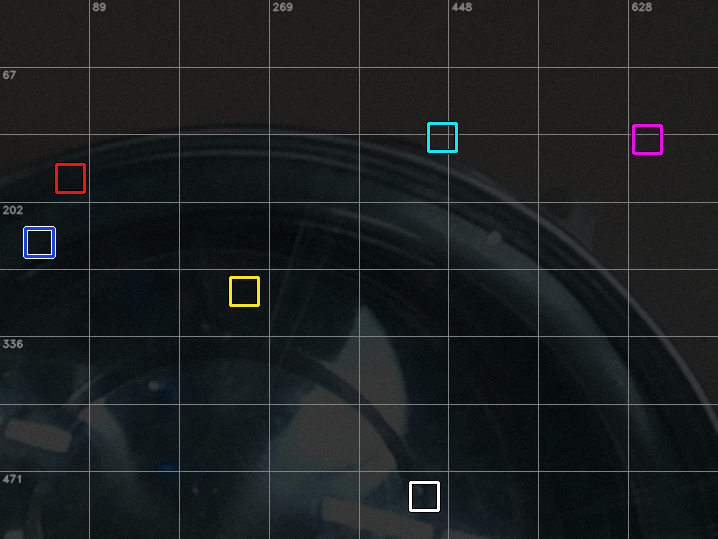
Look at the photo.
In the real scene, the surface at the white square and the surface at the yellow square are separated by 9cm, point to point.
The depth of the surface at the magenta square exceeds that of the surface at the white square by 7cm.
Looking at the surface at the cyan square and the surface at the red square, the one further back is the surface at the cyan square.
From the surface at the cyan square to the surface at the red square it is 18cm.
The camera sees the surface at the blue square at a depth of 21cm.
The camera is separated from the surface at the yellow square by 28cm.
